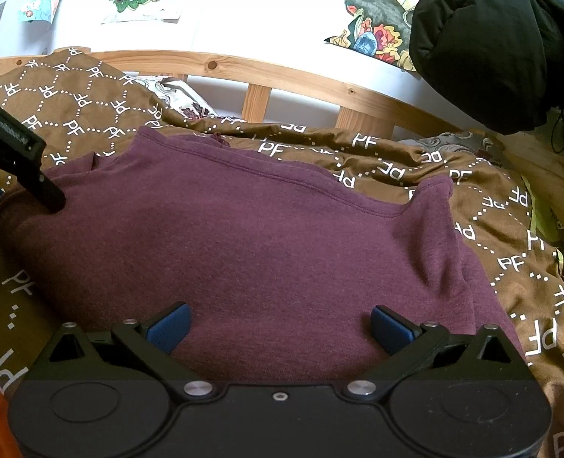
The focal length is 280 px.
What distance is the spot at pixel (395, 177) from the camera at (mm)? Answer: That's 327 mm.
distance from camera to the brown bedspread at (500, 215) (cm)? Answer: It's about 25.2 cm away.
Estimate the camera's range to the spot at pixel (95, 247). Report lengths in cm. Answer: Close to 14.9 cm.
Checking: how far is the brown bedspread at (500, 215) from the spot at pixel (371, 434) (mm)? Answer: I'd say 324 mm.
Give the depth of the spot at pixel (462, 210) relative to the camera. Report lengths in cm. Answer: It's roughly 28.0 cm from the lens.
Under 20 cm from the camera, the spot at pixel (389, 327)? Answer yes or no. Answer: yes
